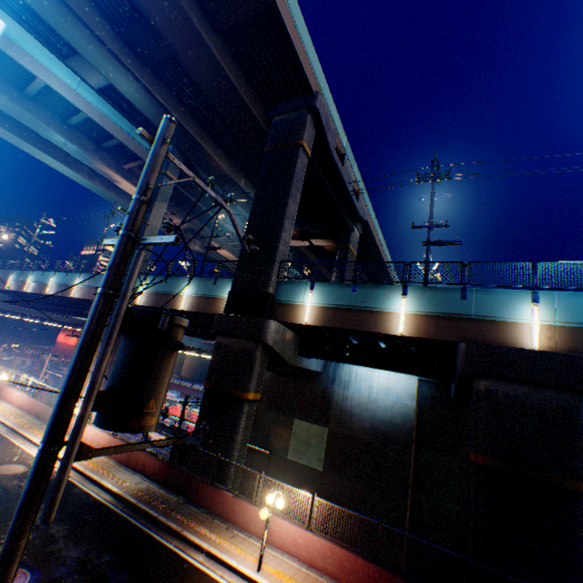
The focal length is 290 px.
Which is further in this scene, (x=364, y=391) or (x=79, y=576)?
(x=364, y=391)

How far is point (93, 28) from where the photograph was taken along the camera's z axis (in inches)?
709

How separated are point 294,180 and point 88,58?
1644cm

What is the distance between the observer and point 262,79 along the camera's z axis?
818 inches

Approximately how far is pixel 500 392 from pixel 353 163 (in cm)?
2516

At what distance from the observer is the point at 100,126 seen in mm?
26703

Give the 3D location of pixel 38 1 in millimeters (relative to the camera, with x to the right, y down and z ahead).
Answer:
(-14702, -16874, 16953)

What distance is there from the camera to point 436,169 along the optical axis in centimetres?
1661

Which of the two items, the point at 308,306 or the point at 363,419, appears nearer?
the point at 308,306

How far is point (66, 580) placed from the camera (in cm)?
835

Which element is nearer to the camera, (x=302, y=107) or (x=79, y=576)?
(x=79, y=576)

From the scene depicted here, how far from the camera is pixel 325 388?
2369 centimetres

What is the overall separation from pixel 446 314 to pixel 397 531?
8.70 metres

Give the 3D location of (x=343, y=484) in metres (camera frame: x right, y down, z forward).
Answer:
(3.77, 13.86, 20.97)

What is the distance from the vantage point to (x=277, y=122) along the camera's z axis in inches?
861

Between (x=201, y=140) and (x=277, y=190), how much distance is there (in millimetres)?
11674

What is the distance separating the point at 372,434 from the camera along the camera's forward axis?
2119 cm

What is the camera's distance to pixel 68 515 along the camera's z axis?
11.2m

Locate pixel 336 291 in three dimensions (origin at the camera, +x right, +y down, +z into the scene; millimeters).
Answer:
(2511, -25, 16234)

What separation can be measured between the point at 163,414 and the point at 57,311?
131 ft

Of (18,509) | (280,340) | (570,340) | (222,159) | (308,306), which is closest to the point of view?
(18,509)

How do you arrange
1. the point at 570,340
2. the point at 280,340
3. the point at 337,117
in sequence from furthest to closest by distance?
the point at 337,117 > the point at 280,340 > the point at 570,340

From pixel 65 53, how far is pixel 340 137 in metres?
22.1
